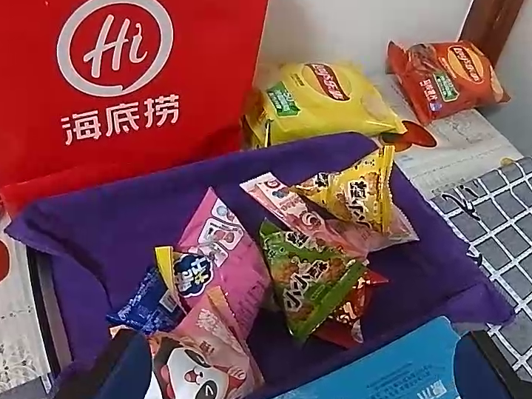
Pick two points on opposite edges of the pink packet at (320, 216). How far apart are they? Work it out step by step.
Real size ≈ 14.3 cm
Endpoints: (255, 200), (413, 240)
Size in pixels = √((413 − 255)² + (240 − 200)²) = 163 px
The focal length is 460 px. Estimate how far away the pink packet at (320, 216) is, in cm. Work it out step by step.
Depth = focal length × real size ÷ size in pixels = 460 × 14.3 ÷ 163 = 40.4 cm
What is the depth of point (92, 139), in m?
0.329
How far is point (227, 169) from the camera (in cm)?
40.0
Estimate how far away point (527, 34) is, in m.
0.628
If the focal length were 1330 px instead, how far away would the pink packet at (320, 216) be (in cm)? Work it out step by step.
Depth = focal length × real size ÷ size in pixels = 1330 × 14.3 ÷ 163 = 116.7 cm
